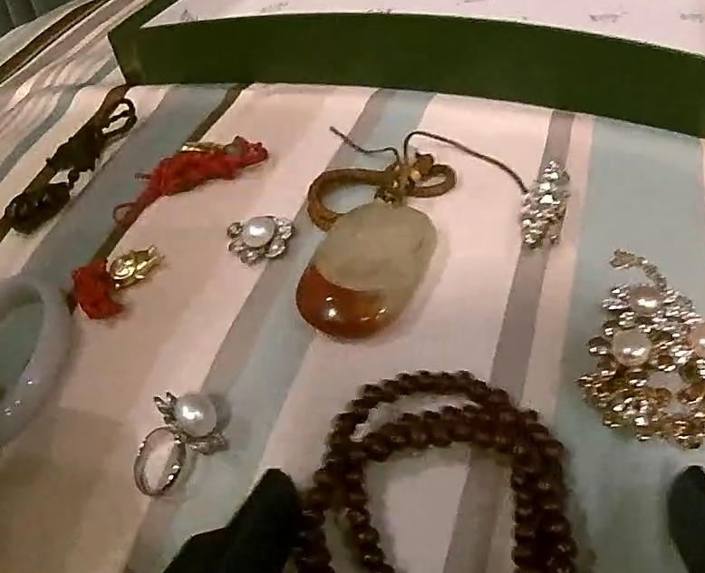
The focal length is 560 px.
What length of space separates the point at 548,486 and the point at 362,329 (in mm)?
63

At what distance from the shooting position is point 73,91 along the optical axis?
30.9 cm

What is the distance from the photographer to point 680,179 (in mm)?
168

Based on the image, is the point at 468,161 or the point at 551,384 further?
the point at 468,161

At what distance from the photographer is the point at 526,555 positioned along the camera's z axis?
98 millimetres

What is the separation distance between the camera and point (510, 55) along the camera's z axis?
0.19m

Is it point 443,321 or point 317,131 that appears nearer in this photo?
point 443,321

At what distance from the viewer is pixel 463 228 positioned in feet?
0.55

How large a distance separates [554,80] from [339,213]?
97 mm

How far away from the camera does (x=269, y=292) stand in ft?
0.55

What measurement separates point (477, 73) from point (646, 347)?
13.4 centimetres

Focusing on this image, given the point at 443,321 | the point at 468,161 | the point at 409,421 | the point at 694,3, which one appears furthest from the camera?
the point at 694,3

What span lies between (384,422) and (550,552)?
50 millimetres

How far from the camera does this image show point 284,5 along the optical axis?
1.073 feet

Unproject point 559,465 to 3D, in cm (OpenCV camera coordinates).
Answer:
(4.4, 3.8, 11.0)

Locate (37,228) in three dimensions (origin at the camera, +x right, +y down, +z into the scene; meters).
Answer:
(-0.143, -0.028, 0.221)

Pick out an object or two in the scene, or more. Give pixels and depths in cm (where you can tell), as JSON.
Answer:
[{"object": "pale bangle", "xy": [19, 372]}, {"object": "brown bead bracelet", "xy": [449, 519]}, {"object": "pearl ring", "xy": [178, 441]}, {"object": "amber stone pendant", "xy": [362, 273], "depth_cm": 15.2}, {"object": "shallow green box", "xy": [449, 60], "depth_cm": 20.7}, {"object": "pearl brooch", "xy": [671, 364], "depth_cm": 11.5}]

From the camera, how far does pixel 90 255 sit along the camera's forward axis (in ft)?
0.65
